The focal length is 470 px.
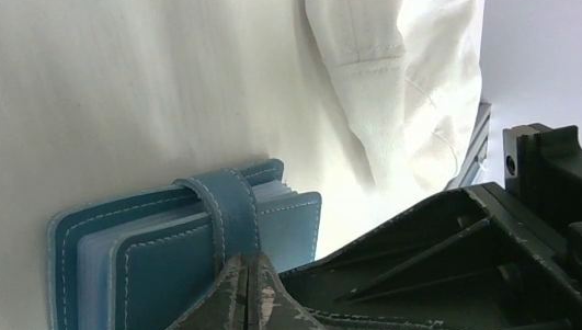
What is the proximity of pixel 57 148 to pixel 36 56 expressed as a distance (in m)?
0.022

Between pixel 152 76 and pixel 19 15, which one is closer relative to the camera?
pixel 19 15

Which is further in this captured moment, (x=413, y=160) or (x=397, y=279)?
(x=413, y=160)

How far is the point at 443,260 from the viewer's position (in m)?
0.137

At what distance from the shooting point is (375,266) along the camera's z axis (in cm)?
15.2

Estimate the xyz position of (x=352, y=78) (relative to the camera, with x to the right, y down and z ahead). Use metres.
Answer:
(0.025, -0.036, 0.204)

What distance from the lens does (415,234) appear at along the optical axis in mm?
156

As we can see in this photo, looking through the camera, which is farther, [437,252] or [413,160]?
[413,160]

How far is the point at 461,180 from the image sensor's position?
544 mm

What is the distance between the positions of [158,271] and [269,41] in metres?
0.101

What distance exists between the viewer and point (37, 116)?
0.350 ft

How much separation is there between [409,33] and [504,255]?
117 millimetres

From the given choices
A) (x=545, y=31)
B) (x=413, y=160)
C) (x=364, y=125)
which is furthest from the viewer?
(x=545, y=31)

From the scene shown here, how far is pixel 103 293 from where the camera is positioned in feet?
0.359

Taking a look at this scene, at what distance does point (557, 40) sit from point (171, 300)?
0.554m

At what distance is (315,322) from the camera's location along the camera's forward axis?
0.090m

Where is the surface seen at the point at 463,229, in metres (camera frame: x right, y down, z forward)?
(0.054, 0.021, 0.153)

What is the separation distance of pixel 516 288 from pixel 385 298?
34 millimetres

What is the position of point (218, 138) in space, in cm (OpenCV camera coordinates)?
(-2.6, -0.9, 16.5)

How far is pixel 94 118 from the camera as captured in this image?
0.120 m

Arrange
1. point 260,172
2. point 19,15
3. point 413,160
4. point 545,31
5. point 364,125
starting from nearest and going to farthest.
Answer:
point 19,15 < point 260,172 < point 364,125 < point 413,160 < point 545,31

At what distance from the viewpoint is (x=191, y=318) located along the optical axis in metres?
0.089

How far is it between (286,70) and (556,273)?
0.412 feet
